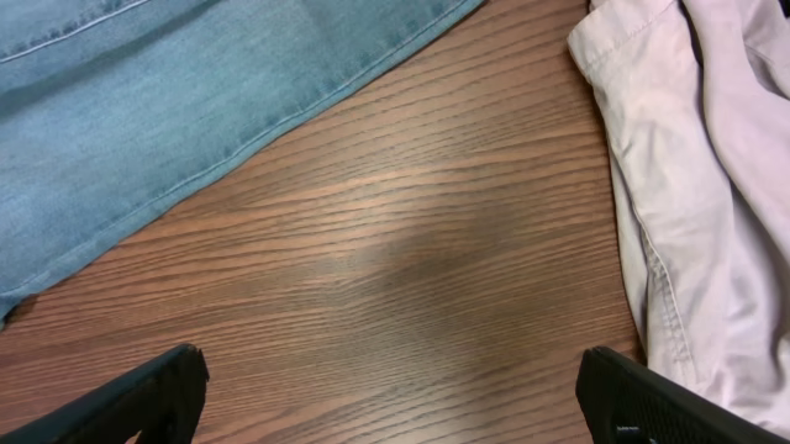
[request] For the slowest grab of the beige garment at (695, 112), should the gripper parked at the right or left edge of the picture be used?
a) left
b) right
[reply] a)
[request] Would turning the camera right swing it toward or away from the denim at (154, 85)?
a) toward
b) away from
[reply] b)
